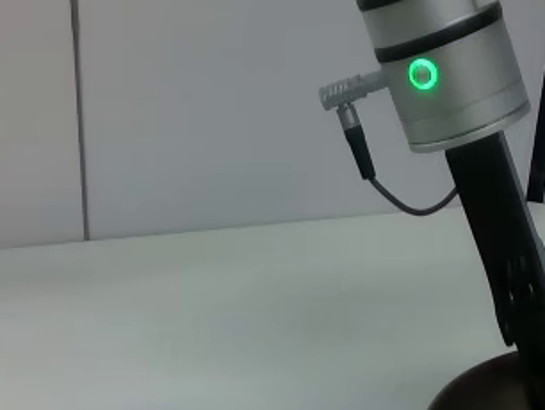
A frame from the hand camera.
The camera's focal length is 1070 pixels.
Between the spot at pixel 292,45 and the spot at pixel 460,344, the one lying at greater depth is the spot at pixel 292,45.
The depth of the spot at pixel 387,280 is 80.4 cm.
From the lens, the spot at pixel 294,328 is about 72.1 cm away.
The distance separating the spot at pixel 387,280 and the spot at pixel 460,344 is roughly 11.1 cm.
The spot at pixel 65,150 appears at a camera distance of 82.8 cm.
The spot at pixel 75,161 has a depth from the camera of 83.4 cm.
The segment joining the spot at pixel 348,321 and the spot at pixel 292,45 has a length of 24.0 cm.
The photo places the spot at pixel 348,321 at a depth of 73.5 cm.
